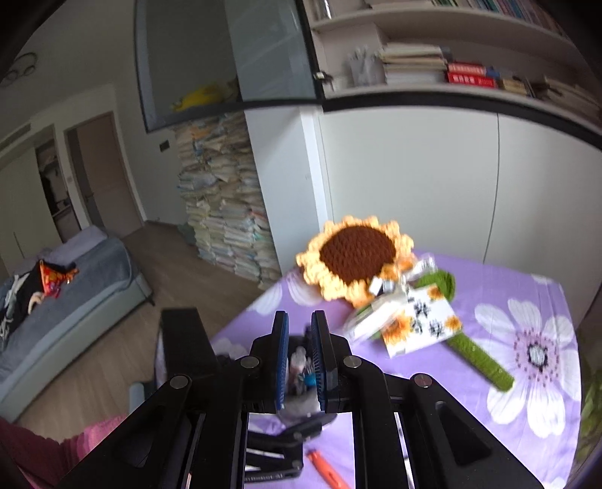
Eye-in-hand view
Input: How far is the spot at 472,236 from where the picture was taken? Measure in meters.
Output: 0.530 m
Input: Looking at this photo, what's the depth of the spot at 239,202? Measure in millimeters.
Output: 1110 mm
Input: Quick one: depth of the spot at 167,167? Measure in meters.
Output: 2.084 m
